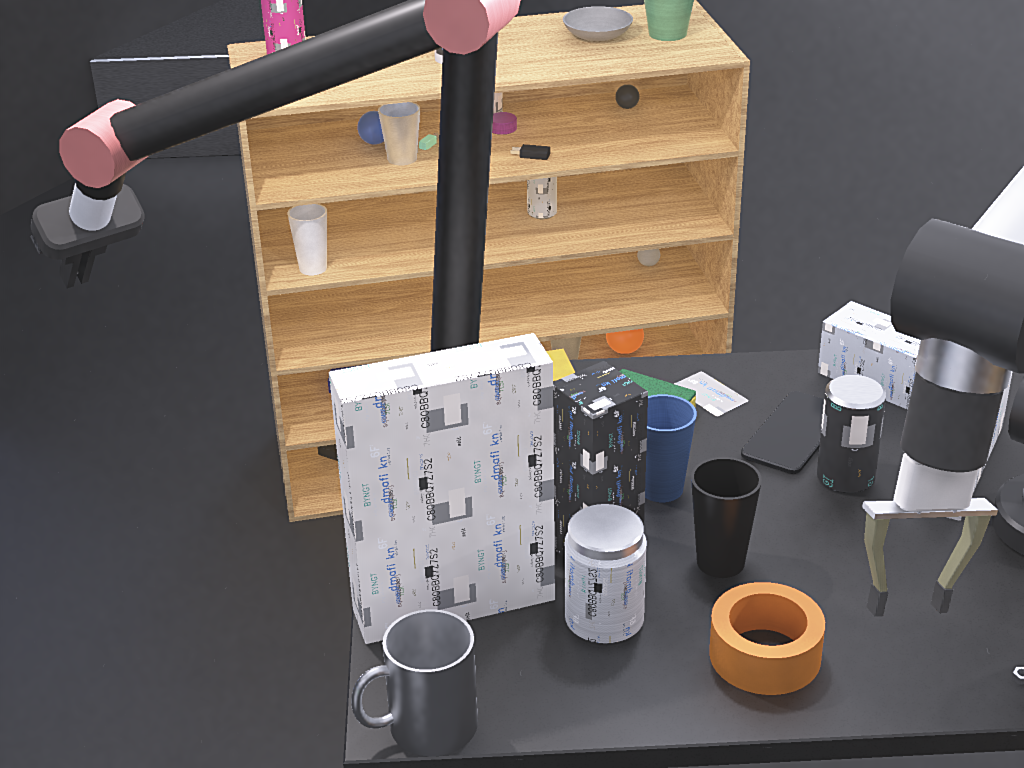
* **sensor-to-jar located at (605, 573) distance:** 1.54 metres
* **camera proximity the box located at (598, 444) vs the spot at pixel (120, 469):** the box located at (598, 444)
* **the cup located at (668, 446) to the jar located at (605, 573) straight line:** 0.24 metres
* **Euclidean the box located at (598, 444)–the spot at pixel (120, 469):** 1.67 metres
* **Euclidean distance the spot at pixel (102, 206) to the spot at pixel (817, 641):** 0.85 metres
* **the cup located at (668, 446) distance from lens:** 1.73 metres
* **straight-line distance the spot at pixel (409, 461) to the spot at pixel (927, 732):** 0.55 metres
